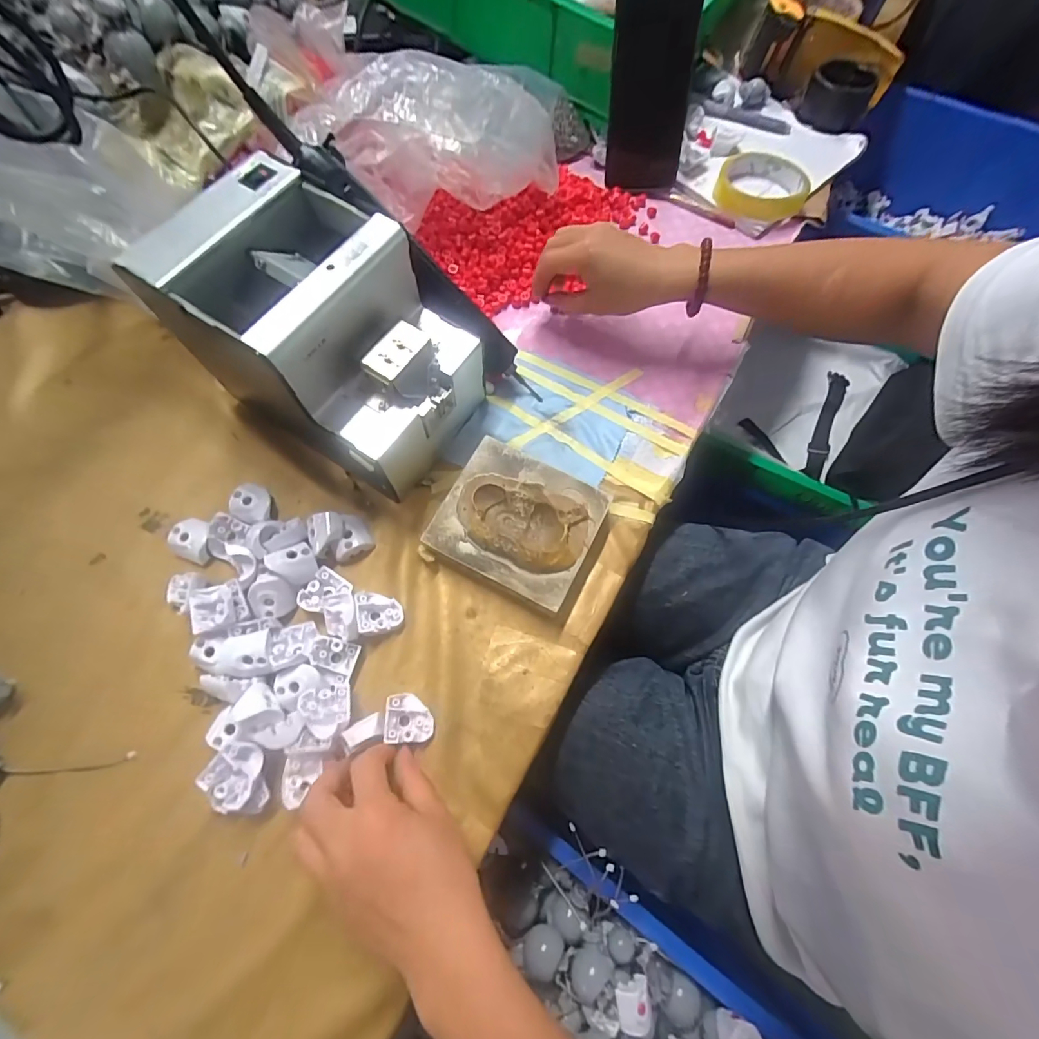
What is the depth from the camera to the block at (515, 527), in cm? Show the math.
Edge pixels: (450, 488), (593, 565)
Actual size across the line of sight ≈ 12.7 cm
Apparent size = √((593 - 450)² + (565 - 488)²) = 162 px
Focal length ≈ 460 px
Depth = focal length · actual size / apparent size = 460 · 12.7 / 162 = 36.1 cm
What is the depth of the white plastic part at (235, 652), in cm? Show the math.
Edge pixels: (190, 657), (269, 646)
Actual size across the line of sight ≈ 5.5 cm
Apparent size = √((269 - 190)² + (657 - 646)²) = 80 px
Depth = focal length · actual size / apparent size = 460 · 5.5 / 80 = 31.6 cm
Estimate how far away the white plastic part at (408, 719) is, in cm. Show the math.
Edge pixels: (408, 693), (408, 745)
Actual size across the line of sight ≈ 3.6 cm
Apparent size = 745 - 693 = 52 px
Depth = focal length · actual size / apparent size = 460 · 3.6 / 52 = 31.8 cm
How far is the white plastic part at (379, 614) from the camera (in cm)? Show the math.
Edge pixels: (355, 614), (404, 614)
Actual size across the line of sight ≈ 3.6 cm
Apparent size = 404 - 355 = 49 px
Depth = focal length · actual size / apparent size = 460 · 3.6 / 49 = 33.8 cm
